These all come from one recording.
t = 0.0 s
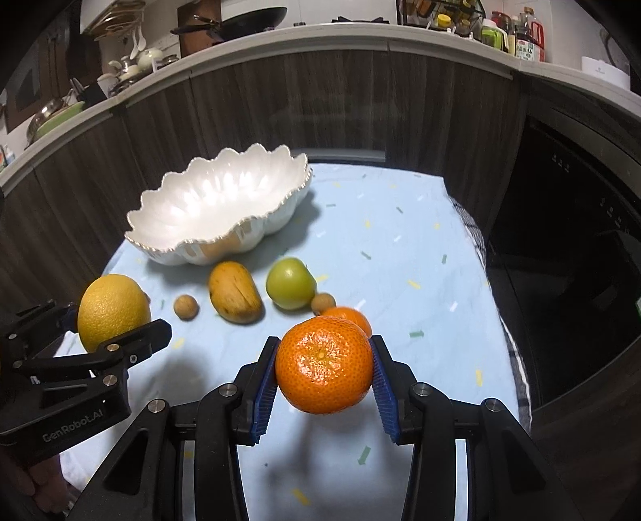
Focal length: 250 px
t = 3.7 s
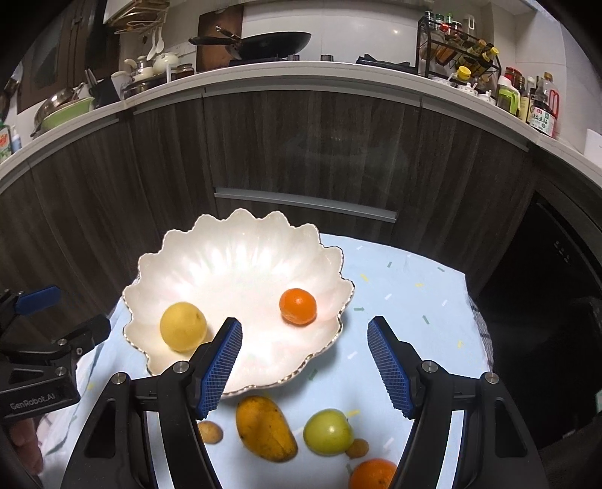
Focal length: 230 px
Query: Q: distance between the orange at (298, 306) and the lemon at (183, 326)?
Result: Straight line: 133mm.
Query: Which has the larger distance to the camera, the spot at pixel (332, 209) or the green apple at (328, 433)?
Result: The spot at pixel (332, 209), I'd say.
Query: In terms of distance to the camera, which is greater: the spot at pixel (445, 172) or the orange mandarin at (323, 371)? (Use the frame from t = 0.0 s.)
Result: The spot at pixel (445, 172) is the farther one.
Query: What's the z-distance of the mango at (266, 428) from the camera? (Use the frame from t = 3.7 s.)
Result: It's about 166mm away.
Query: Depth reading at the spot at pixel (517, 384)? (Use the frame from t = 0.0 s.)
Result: 150mm, roughly.
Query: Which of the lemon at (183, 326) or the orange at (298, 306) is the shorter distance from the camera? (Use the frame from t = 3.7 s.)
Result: Looks like the lemon.
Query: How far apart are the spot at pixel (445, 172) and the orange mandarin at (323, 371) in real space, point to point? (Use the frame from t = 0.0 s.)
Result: 757mm
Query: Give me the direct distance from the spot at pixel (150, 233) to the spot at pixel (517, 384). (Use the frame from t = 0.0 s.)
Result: Best guess: 484mm.
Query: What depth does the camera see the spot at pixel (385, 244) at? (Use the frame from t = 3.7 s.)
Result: I'd say 696mm.
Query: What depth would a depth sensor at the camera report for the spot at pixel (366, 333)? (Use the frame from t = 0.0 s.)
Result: Somewhere near 185mm.
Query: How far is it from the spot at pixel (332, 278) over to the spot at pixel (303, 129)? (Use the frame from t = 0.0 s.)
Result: Around 566mm, point to point.
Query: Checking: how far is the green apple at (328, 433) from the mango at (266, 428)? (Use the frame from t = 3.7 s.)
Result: ~56mm
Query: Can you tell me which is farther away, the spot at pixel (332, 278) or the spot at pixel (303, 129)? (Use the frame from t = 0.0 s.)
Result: I'd go with the spot at pixel (303, 129).
